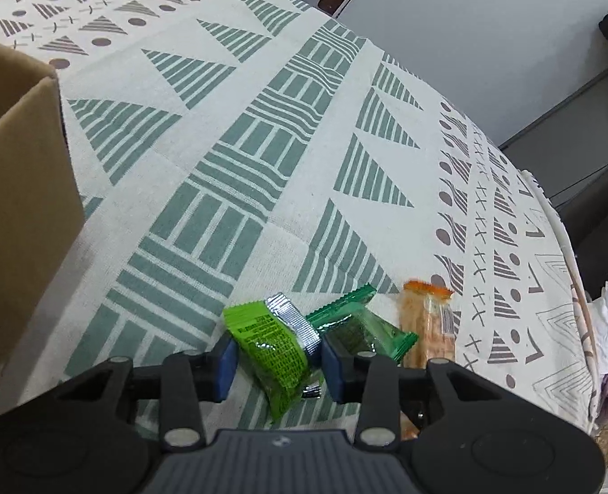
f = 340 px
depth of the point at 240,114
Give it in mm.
About 218 mm.
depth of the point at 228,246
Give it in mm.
About 172 mm.
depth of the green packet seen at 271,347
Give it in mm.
About 131 mm.
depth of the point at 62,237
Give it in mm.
About 98 mm.
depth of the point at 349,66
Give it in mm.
About 314 mm.
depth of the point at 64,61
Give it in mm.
About 164 mm.
